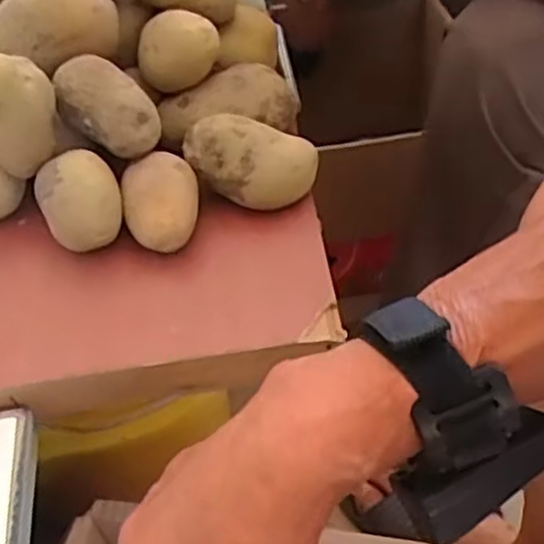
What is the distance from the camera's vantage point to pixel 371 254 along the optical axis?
2.848 ft

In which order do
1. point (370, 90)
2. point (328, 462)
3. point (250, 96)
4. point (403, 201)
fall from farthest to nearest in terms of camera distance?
point (370, 90) > point (403, 201) > point (250, 96) > point (328, 462)

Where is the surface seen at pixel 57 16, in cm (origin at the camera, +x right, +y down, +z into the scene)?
(-13.3, -15.8, 45.6)

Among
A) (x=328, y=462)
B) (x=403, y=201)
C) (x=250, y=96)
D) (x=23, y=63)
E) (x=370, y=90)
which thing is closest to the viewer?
(x=328, y=462)

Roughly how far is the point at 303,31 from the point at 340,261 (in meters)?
0.265

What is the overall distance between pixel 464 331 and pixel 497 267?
0.104ft

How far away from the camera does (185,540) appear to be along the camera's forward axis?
0.877 feet

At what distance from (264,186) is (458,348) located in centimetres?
22.3

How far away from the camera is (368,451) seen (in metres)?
0.251

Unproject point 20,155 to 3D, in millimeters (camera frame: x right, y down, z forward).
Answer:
(-152, -70, 441)

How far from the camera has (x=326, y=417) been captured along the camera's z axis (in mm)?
252

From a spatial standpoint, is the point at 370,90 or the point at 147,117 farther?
the point at 370,90

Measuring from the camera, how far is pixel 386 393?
0.253m

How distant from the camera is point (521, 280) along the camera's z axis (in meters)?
0.264

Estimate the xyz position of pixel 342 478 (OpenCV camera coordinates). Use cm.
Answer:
(2.4, 7.1, 25.0)

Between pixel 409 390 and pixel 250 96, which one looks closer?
pixel 409 390

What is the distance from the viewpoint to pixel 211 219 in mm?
465

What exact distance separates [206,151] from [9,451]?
20.8 centimetres

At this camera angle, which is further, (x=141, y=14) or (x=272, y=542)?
(x=141, y=14)

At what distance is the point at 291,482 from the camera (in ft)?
0.822

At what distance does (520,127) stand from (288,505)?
0.357 metres

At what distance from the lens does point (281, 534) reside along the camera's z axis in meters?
0.253

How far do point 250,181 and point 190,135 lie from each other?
48 millimetres
